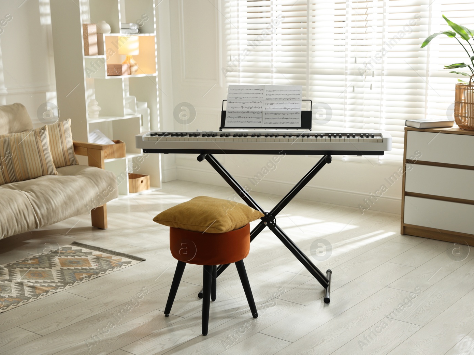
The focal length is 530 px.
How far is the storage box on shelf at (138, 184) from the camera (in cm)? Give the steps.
Edges: (128, 183), (150, 183)
Real span ≈ 19.8 cm
Apparent span = 150 - 128 = 22 px
Depth = focal length · real span / apparent span = 530 · 19.8 / 22 = 477.0 cm
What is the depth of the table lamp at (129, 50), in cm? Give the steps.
Edges: (131, 35), (131, 74)
Real span ≈ 35.1 cm
Apparent span = 74 - 35 = 39 px
Depth = focal length · real span / apparent span = 530 · 35.1 / 39 = 477.0 cm
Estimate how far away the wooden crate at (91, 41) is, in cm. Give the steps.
Edges: (89, 23), (91, 55)
Real span ≈ 26.1 cm
Apparent span = √((91 - 89)² + (55 - 23)²) = 32 px
Depth = focal length · real span / apparent span = 530 · 26.1 / 32 = 432.3 cm
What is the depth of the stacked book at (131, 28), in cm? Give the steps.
Edges: (120, 28), (139, 28)
Real span ≈ 16.6 cm
Apparent span = 139 - 120 = 19 px
Depth = focal length · real span / apparent span = 530 · 16.6 / 19 = 463.1 cm
